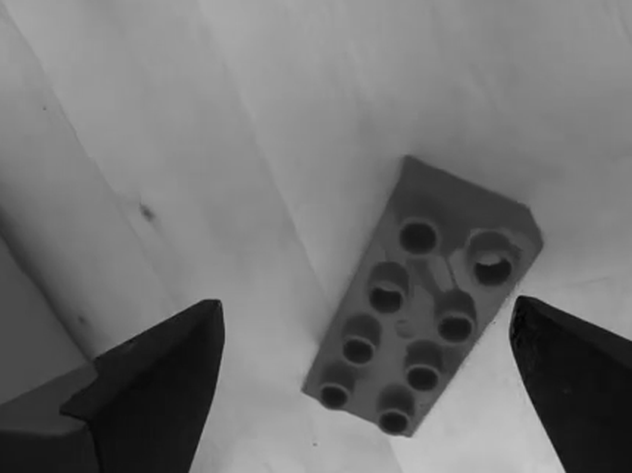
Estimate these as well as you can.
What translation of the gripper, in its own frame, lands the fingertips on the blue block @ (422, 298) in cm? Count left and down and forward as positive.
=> [-1.2, -0.2, 0.8]
